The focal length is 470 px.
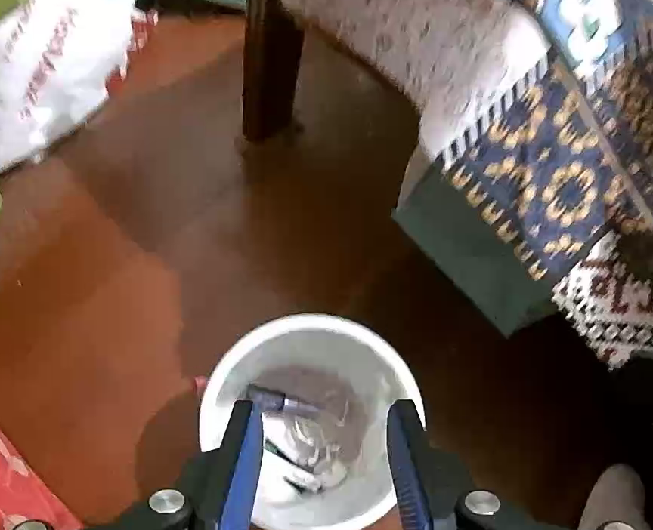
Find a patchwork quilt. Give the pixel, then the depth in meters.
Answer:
(591, 77), 0.234 meters

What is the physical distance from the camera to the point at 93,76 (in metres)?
0.61

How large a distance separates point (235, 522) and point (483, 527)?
4.5 cm

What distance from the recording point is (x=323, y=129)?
2.303ft

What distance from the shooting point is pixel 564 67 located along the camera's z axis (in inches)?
9.05

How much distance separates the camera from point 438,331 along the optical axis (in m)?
0.61

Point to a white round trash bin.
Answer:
(224,394)

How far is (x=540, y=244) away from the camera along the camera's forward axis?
285mm

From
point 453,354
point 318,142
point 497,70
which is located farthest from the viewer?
point 318,142

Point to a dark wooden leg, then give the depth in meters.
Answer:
(270,54), 0.499 meters

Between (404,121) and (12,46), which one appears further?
(404,121)

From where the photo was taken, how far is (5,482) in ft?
1.18

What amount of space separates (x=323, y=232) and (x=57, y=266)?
1.231 feet

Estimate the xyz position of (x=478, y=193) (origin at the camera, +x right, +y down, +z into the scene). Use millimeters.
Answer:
(93, -45, 273)

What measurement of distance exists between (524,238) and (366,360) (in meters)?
0.19

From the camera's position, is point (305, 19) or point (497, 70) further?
point (305, 19)

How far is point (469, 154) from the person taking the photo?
25.5 cm

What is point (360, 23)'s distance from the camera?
1.059 feet

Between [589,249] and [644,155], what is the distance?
78mm

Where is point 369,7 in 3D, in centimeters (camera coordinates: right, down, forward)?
(3.2, -19.4, 30.9)
